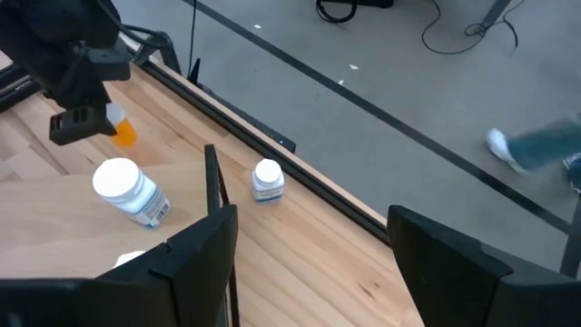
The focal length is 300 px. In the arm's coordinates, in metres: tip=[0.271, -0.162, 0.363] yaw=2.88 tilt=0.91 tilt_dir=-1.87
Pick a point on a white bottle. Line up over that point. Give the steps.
White bottle: pixel (123, 186)
Spot straight below the gripper: (283, 310)
Error right in the image ~ -0.150 m
Error up in the image ~ 0.075 m
Image right, in the arm's axes = (cos(yaw), sin(yaw)) = (cos(2.88), sin(2.88)) = (-0.966, 0.259)
Image up, in the arm's axes = (-sin(yaw), cos(yaw)) = (-0.259, -0.966)
Move = error right * image right + error up * image up = -0.150 * (-0.966, 0.259) + 0.075 * (-0.259, -0.966) = (0.125, -0.111) m
Target = tip + move = (0.271, -0.162) + (0.125, -0.111) = (0.396, -0.273) m
Distance to move = sqrt(0.125**2 + (-0.111)**2) = 0.167 m
Lined up already (within 0.02 m)? 0.167 >= 0.02, so no
